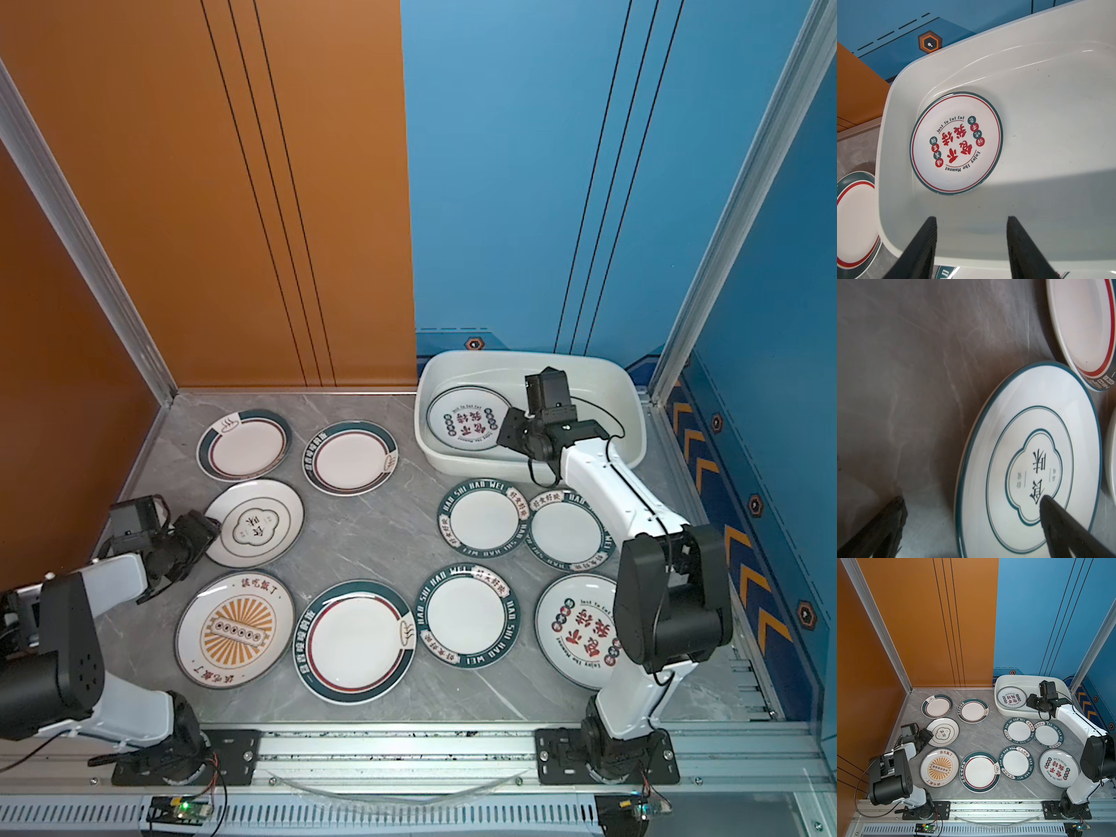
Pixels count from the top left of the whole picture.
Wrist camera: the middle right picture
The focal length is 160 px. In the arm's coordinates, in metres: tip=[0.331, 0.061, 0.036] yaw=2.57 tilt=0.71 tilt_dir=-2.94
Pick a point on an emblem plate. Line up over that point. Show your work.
Emblem plate: at (1033, 392)
Where the gripper would land: (965, 501)
Error right in the image ≈ 0.077 m
Error up in the image ≈ 0.072 m
Image right, in the arm's axes = (cos(yaw), sin(yaw)) = (cos(2.57), sin(2.57)) = (-0.841, 0.541)
Image up, in the arm's axes = (-sin(yaw), cos(yaw)) = (-0.541, -0.841)
Move = error right · image right + error up · image up = 0.077 · (-0.841, 0.541) + 0.072 · (-0.541, -0.841) = (-0.104, -0.019) m
New position = tip + move = (0.331, 0.061) + (-0.104, -0.019) = (0.227, 0.042) m
Distance to move = √((-0.104)² + (-0.019)²) = 0.106 m
Already lined up (within 0.02 m)? 0.106 ≥ 0.02, so no
